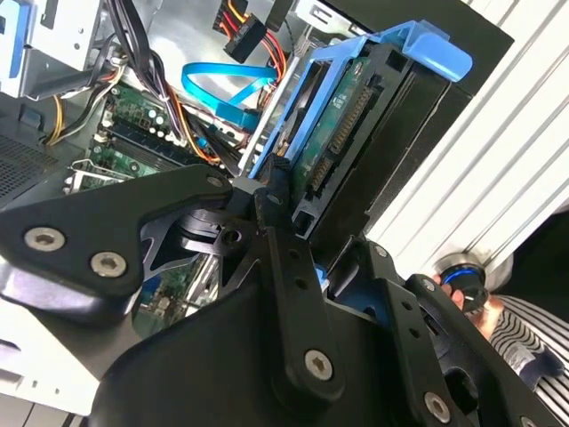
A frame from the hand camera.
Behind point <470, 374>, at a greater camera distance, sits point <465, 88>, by 11.6 cm.
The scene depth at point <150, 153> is 37.1 cm.
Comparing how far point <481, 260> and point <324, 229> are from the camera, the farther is point <481, 260>.
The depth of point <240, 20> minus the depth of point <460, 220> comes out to -25.3 cm.
